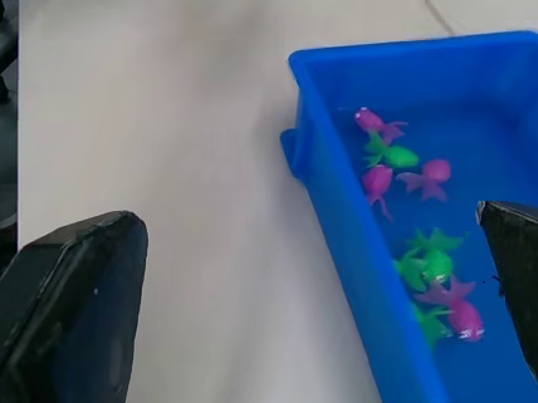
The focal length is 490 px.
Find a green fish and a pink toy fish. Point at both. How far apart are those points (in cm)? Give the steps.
Green fish: pixel (397, 156), depth ≈ 32.8 cm
Pink toy fish: pixel (436, 171), depth ≈ 32.8 cm
Gap in the image plane ≈ 2.8 cm
Depth gap = 32.8 - 32.8 = 0.0 cm
Distance = √(gap in the image plane² + depth gap²) = √(2.8² + 0.0²) = 2.8 cm
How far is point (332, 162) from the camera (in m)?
0.259
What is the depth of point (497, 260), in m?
0.095
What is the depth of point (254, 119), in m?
0.367
